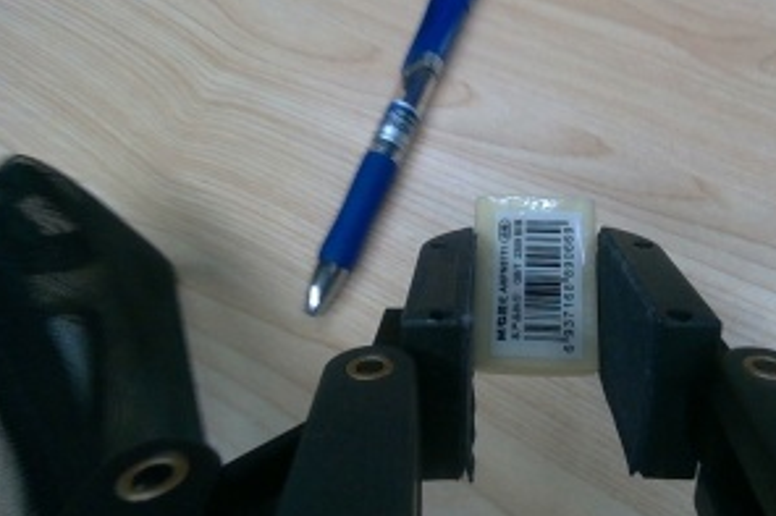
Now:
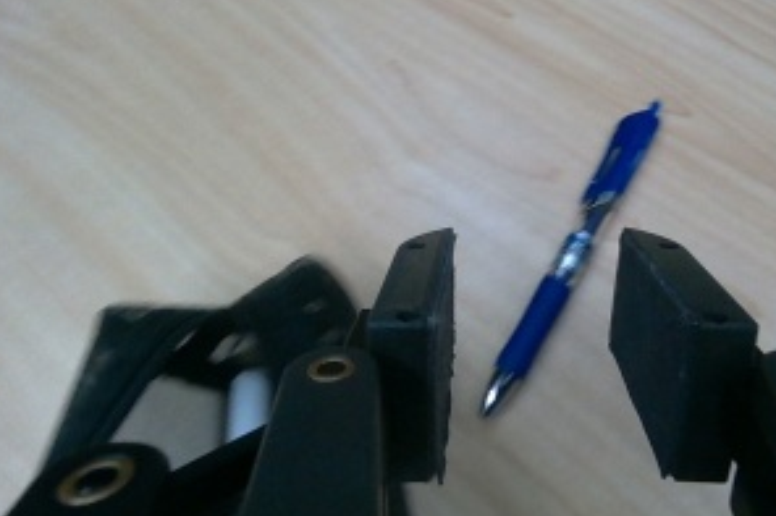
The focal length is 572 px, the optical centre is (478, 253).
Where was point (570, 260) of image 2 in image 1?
[391, 131]
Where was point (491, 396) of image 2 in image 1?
[315, 292]
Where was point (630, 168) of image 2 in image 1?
[453, 30]
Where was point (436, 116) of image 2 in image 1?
[243, 21]
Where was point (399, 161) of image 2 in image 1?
[207, 74]
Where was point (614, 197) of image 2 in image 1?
[436, 60]
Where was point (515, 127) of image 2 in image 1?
[328, 14]
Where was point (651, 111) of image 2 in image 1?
out of view
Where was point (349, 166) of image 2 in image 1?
[153, 91]
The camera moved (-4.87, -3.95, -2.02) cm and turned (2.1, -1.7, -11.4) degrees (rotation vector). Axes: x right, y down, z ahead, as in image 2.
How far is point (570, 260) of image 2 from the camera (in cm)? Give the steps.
In image 1: (391, 131)
Lens distortion: small
With the camera's turn undone = (391, 131) rotated by (-2.1, 1.7, 11.4) degrees = (432, 140)
Shift in x = 432 − 570 = -138 px
Pixels from centre = 432 − 478 = -46 px
Depth = (focal length × move right − pixels from centre × move ahead) ÷ shift = (572 × (-4.87) − (-46) × (-2.02)) ÷ (-138) = (-2785.64 − 92.92) ÷ (-138) = -2878.56 ÷ (-138) = 20.9 cm
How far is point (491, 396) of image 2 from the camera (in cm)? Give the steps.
In image 1: (315, 292)
Lens distortion: small
With the camera's turn undone = (315, 292) rotated by (-2.1, 1.7, 11.4) degrees = (326, 281)
Shift in x = 326 − 491 = -165 px
Pixels from centre = 326 − 478 = -152 px
Depth = (focal length × move right − pixels from centre × move ahead) ÷ shift = (572 × (-4.87) − (-152) × (-2.02)) ÷ (-165) = (-2785.64 − 307.04) ÷ (-165) = -3092.68 ÷ (-165) = 18.7 cm
